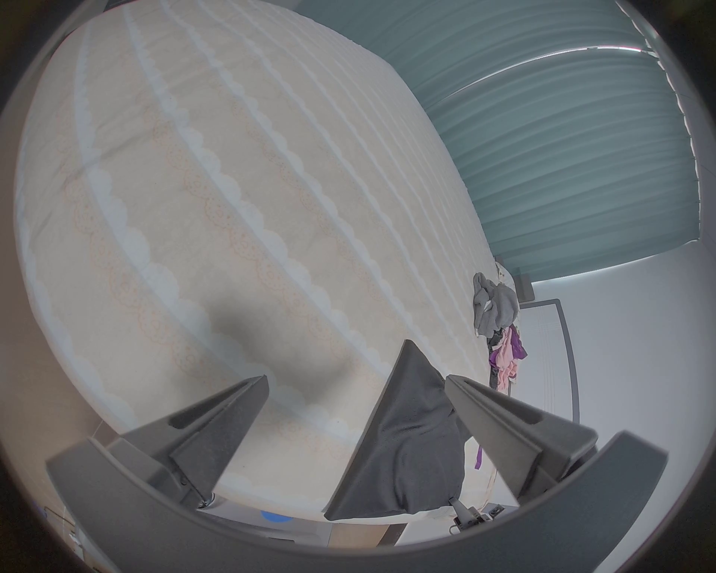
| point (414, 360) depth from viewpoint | 23.5 centimetres |
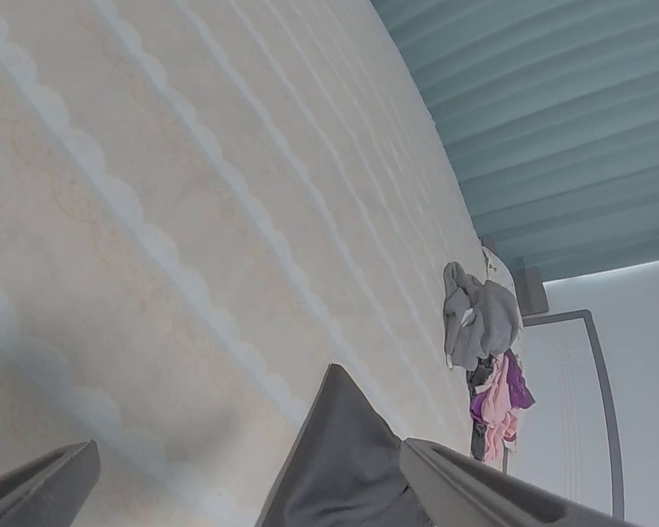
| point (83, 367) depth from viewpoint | 10.3 centimetres |
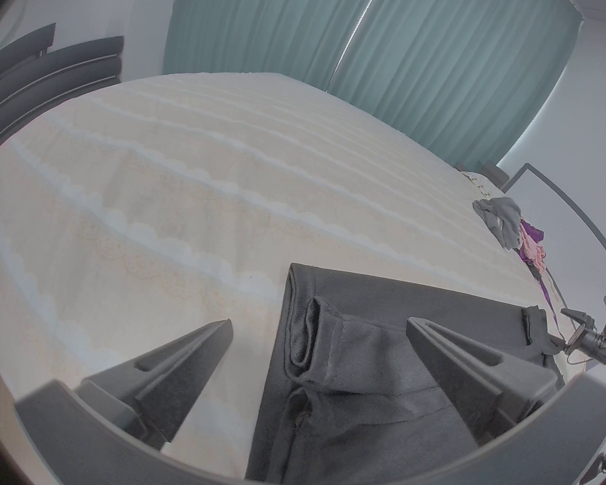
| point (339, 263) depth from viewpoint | 15.6 centimetres |
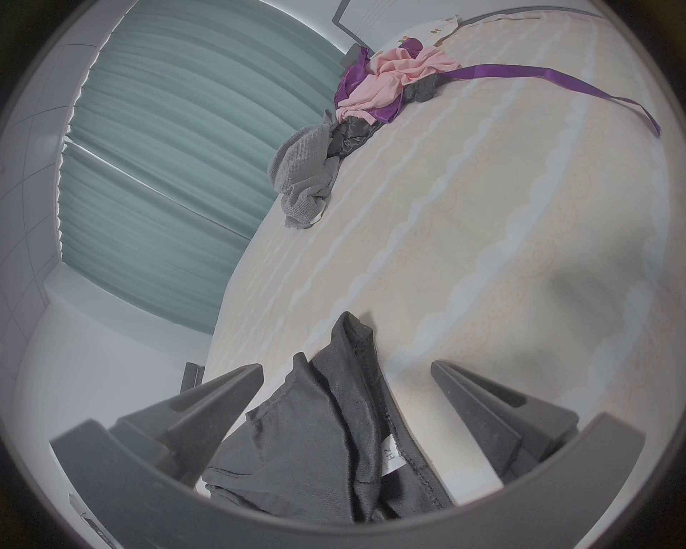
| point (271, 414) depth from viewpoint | 16.8 centimetres |
